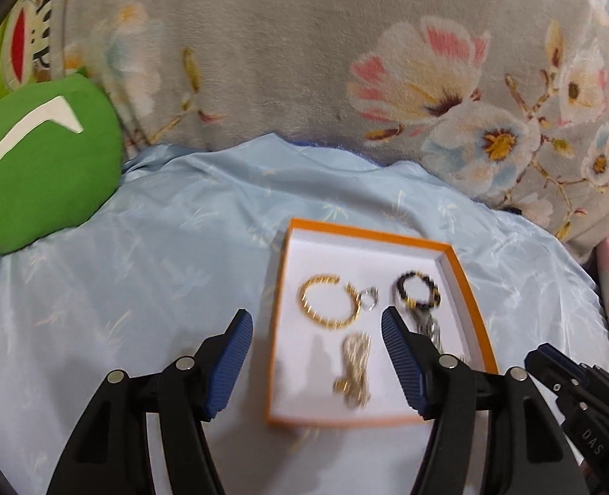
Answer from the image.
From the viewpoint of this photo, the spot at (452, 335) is 9.0 in away.
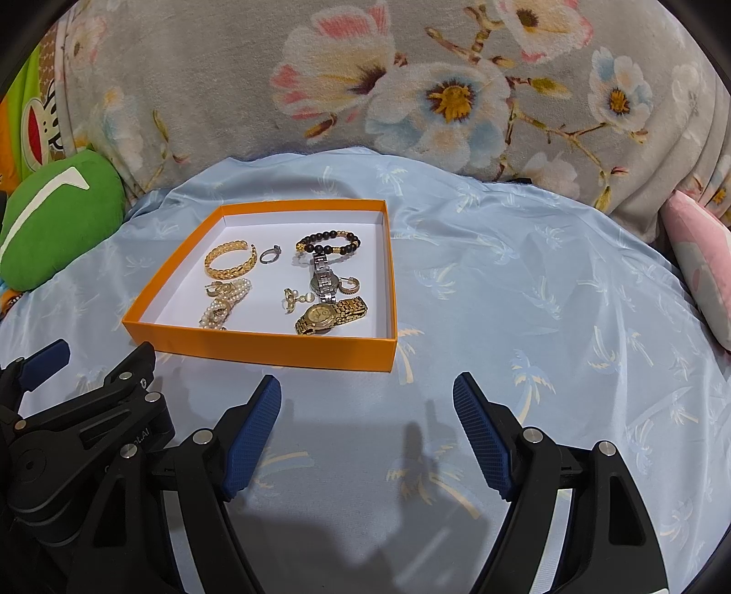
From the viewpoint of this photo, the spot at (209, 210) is 13.5 in away.
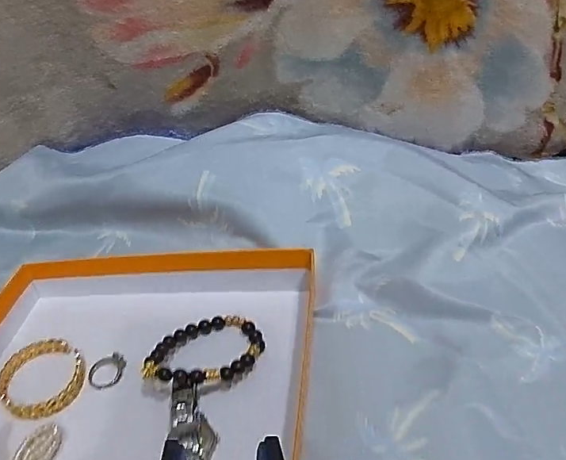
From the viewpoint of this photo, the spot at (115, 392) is 9.6 in away.
